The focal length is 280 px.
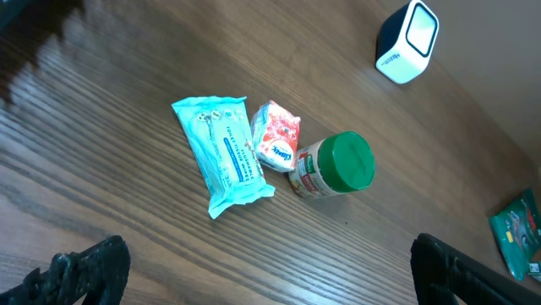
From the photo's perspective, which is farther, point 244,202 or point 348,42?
point 348,42

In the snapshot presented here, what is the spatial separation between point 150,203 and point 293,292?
7.40 inches

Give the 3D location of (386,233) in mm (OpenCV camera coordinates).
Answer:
(179, 124, 423)

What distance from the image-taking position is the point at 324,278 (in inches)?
13.44

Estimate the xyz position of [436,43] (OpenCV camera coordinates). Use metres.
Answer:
(0.395, -0.261, 0.648)

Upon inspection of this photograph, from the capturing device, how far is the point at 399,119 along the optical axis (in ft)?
1.722

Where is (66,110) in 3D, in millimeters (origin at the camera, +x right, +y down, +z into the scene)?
(-183, -38, 242)

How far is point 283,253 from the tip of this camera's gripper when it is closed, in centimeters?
24.0

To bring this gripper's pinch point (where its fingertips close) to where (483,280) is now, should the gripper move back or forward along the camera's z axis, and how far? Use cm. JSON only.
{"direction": "back", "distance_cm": 2.9}

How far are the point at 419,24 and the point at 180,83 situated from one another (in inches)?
17.63

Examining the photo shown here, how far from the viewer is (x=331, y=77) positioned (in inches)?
17.62

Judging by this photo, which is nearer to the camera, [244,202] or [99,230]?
[99,230]

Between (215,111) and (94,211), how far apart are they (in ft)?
0.469

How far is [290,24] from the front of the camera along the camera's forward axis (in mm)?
428

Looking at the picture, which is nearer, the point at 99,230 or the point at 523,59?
the point at 99,230

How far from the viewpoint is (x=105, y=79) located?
265 millimetres

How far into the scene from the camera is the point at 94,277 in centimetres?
7.5

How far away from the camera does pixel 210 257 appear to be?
0.905 ft

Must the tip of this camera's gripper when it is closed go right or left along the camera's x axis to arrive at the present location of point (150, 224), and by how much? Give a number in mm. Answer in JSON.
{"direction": "left", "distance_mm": 111}

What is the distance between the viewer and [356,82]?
0.481m

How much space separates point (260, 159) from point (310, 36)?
25.0 cm

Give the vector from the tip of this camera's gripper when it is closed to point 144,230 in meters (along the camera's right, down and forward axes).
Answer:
(-0.115, 0.037, 0.156)

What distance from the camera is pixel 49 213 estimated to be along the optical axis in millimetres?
218

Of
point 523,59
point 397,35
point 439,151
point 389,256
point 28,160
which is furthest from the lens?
point 523,59

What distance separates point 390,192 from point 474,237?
274 millimetres

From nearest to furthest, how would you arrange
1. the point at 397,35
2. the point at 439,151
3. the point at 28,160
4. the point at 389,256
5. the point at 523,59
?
the point at 28,160 < the point at 389,256 < the point at 397,35 < the point at 439,151 < the point at 523,59

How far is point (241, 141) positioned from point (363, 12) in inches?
17.30
